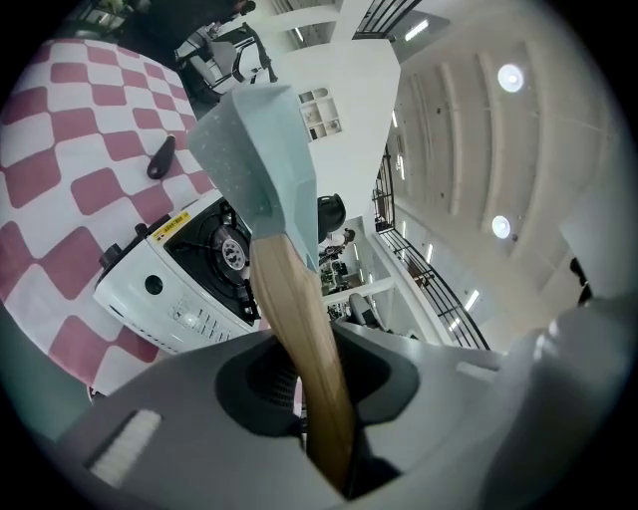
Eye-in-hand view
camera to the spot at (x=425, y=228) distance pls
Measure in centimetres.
Close to 600.2 centimetres.
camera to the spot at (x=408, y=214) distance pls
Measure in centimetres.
Close to 695.0 centimetres.
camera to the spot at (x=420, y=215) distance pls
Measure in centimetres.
Close to 634.8 centimetres.
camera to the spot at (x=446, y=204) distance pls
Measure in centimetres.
Close to 500.0 centimetres.
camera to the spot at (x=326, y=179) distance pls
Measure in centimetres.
Close to 319.9 centimetres.
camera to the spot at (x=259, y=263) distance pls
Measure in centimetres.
Close to 7.0 centimetres.
